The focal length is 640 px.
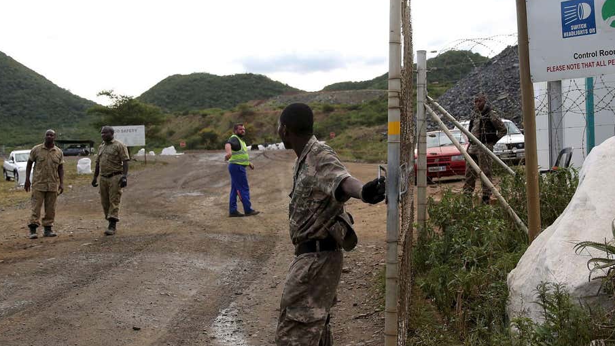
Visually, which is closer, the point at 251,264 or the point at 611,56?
the point at 611,56

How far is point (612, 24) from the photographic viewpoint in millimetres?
5008

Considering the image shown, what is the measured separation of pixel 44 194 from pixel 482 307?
315 inches

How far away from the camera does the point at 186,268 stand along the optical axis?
26.1 feet

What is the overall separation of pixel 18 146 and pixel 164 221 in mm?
49717

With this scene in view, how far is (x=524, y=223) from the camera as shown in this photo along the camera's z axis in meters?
6.08

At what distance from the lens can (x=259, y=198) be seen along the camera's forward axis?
1553cm

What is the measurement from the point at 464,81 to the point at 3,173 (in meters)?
24.2

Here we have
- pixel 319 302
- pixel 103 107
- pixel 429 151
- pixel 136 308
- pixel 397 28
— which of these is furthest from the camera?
pixel 103 107

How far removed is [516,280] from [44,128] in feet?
249

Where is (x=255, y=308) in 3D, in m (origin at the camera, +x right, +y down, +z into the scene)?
(-0.52, 1.35, 6.44)

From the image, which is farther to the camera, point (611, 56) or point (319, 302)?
point (611, 56)

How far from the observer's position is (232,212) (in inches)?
486

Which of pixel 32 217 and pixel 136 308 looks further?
pixel 32 217

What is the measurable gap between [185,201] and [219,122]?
172ft

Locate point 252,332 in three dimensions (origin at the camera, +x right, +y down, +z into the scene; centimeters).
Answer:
(-48, 141, 571)

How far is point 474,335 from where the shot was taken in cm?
445

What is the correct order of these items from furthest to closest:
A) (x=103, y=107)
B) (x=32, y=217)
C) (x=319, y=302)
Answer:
(x=103, y=107) → (x=32, y=217) → (x=319, y=302)

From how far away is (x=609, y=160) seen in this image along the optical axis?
4.49 metres

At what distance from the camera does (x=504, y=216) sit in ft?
21.0

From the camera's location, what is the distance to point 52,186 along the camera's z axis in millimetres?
10441

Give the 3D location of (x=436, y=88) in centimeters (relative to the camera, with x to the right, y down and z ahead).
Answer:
(863, -567, 4227)

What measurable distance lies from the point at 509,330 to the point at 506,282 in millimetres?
698
